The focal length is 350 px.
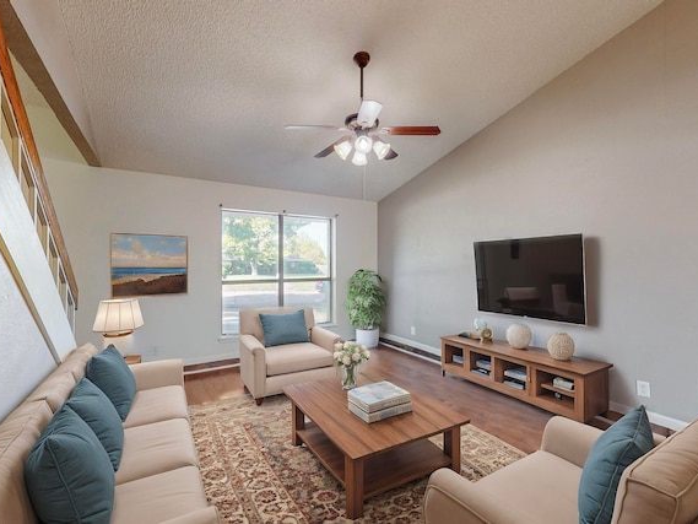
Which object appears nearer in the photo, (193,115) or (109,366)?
(109,366)

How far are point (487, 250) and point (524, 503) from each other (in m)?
3.02

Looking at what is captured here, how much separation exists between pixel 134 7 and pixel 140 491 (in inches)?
112

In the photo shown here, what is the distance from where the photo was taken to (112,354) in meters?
2.42

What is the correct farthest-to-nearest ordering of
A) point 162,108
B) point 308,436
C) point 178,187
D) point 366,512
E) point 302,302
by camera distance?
point 302,302 > point 178,187 > point 162,108 > point 308,436 > point 366,512

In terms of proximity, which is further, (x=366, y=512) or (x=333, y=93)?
(x=333, y=93)

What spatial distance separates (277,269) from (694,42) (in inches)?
196

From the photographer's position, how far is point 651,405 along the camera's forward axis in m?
2.82

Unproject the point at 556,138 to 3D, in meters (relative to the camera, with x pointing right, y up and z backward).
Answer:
(2.11, 1.26, -3.48)

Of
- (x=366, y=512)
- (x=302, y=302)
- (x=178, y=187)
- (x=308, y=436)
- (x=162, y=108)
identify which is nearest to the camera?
(x=366, y=512)

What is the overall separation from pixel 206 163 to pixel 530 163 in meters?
3.75

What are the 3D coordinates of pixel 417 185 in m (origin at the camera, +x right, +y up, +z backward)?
(1.04, 1.15, -5.25)

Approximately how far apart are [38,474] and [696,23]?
180 inches

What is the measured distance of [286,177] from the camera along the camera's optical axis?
4896 millimetres

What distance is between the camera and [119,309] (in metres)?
3.09

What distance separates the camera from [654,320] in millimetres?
2793

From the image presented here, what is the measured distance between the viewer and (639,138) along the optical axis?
287 centimetres

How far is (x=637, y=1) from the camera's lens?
2.70 meters

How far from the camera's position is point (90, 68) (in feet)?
9.23

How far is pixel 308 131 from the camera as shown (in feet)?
12.9

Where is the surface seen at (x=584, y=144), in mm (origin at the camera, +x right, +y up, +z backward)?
(2238, 1118, -3245)

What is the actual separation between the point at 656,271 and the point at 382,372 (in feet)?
9.67

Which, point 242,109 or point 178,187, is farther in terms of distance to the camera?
point 178,187
